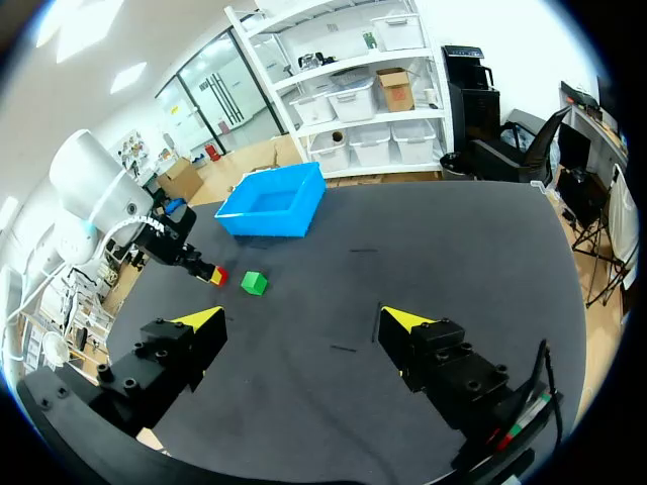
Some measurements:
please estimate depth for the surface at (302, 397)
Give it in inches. 8.5in.
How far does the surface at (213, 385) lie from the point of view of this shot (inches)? 10.2in.
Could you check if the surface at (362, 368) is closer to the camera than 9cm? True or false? False.
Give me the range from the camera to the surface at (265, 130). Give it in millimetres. 3383mm.
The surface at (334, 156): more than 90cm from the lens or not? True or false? True.
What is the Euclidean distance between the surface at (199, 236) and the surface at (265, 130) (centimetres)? 339.0cm.
